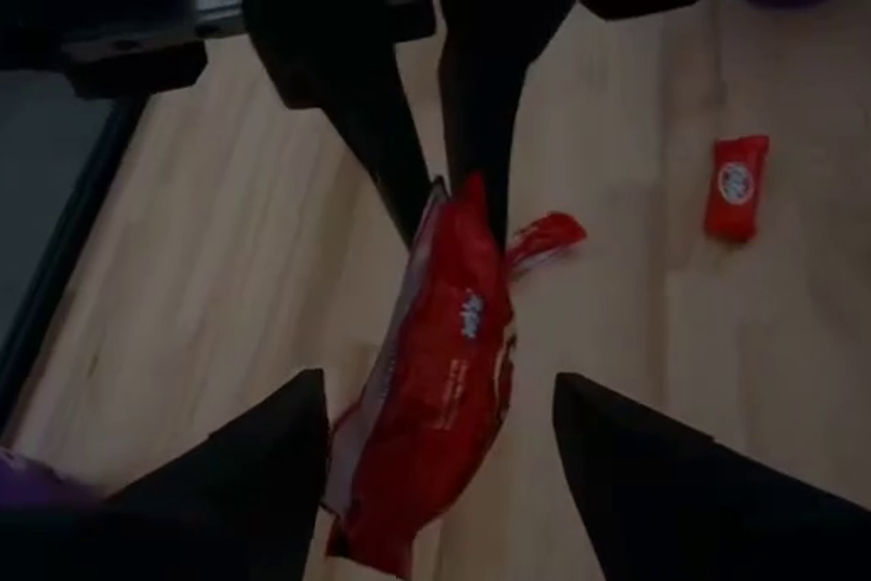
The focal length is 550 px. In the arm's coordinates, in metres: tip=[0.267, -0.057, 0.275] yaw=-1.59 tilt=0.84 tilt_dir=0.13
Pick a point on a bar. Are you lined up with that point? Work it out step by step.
Bar: at (433, 383)
Going straight down, the gripper lands at: (450, 405)
Offset right in the image ≈ -0.003 m
Offset up in the image ≈ 0.005 m
Image right, in the arm's axes = (cos(yaw), sin(yaw)) = (cos(-1.59), sin(-1.59)) = (-0.019, -1.000)
Image up, in the arm's axes = (-sin(yaw), cos(yaw)) = (1.000, -0.019)
Move = offset right × image right + offset up × image up = -0.003 × (-0.019, -1.000) + 0.005 × (1.000, -0.019) = (0.005, 0.003) m
New position = tip + move = (0.267, -0.057) + (0.005, 0.003) = (0.272, -0.054) m
Length of the move = √(0.005² + 0.003²) = 0.006 m
Lined up (within 0.02 m)? 0.006 < 0.02, so yes
